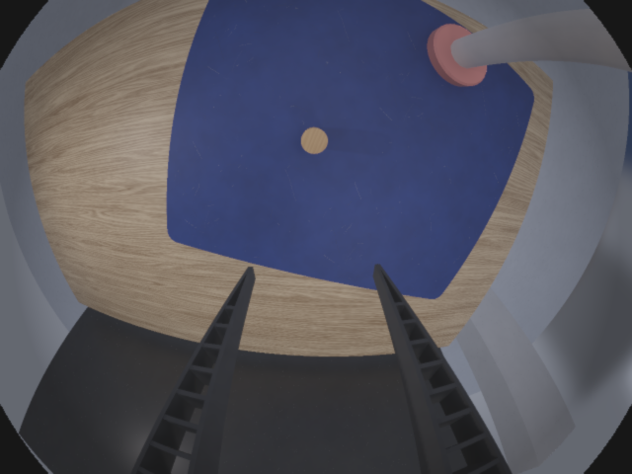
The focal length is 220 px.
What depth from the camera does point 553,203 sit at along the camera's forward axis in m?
1.08

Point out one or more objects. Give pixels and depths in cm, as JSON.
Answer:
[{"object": "cylinder", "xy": [314, 140], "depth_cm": 20.7}]

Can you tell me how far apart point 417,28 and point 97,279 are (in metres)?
0.80

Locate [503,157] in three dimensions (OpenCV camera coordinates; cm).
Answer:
(30.1, -12.8, 25.2)

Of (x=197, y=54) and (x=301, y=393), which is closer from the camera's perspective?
(x=197, y=54)

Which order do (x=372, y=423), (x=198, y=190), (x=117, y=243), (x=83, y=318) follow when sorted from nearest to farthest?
(x=198, y=190)
(x=117, y=243)
(x=372, y=423)
(x=83, y=318)

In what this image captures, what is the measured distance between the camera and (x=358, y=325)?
41.9 cm

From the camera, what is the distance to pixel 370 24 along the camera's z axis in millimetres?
173

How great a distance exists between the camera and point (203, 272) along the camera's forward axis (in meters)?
0.34

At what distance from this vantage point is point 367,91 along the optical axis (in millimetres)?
219

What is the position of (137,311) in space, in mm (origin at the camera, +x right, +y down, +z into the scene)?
(-444, 186, 407)

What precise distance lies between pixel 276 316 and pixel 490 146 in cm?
47.1

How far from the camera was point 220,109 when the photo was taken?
0.730ft

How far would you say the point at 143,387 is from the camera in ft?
1.11

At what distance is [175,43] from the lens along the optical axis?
0.553ft

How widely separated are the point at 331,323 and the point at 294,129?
34.6 cm

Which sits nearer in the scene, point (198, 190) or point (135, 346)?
point (198, 190)

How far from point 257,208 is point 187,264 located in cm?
17.1
